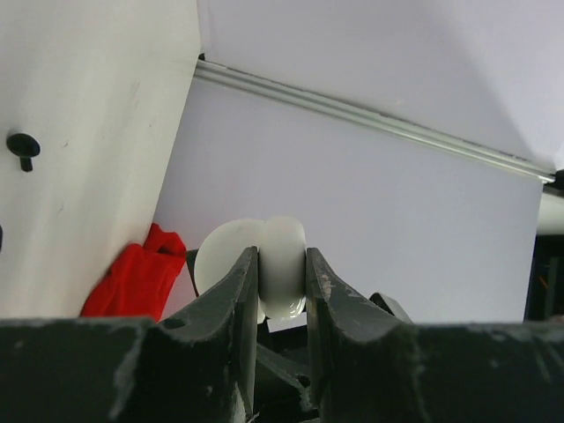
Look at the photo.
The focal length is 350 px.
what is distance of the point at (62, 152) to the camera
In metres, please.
0.270 m
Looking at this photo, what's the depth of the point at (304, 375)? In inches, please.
8.0 in
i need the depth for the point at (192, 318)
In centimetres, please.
7.8 cm
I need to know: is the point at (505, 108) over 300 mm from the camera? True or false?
true
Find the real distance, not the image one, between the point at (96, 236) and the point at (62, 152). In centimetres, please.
14.5 cm
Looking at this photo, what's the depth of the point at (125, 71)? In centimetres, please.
35.4 cm
